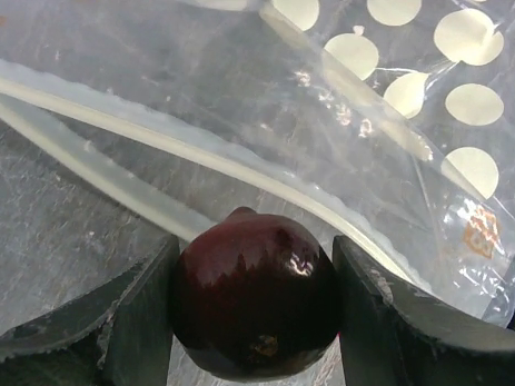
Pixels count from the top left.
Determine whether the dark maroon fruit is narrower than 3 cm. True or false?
False.
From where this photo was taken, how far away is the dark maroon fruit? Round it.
About 12 cm.
